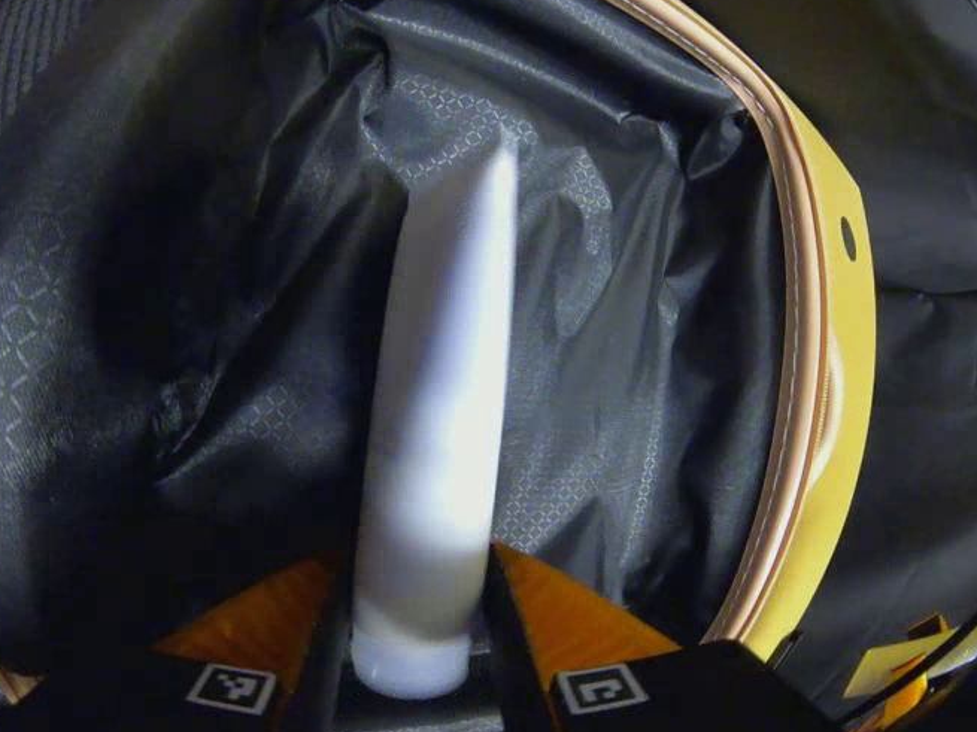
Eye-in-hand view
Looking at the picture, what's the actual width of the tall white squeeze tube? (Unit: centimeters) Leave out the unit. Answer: 3.3
